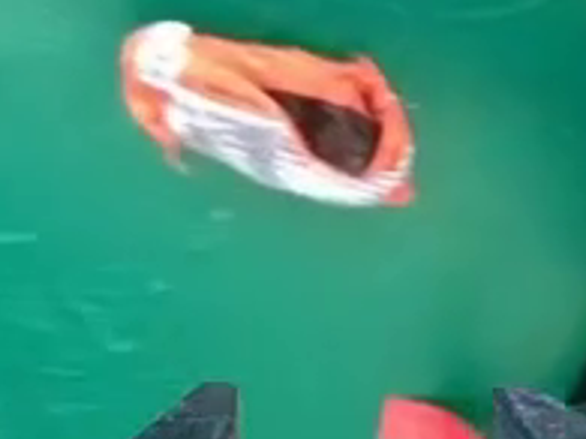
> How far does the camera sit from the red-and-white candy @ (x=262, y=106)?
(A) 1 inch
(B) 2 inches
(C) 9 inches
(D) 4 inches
(C)
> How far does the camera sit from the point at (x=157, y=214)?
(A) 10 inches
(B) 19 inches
(A)
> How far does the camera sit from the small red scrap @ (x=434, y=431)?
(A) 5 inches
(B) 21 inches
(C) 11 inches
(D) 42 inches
(C)
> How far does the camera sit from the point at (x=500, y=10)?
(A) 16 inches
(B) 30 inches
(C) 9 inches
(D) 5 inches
(C)
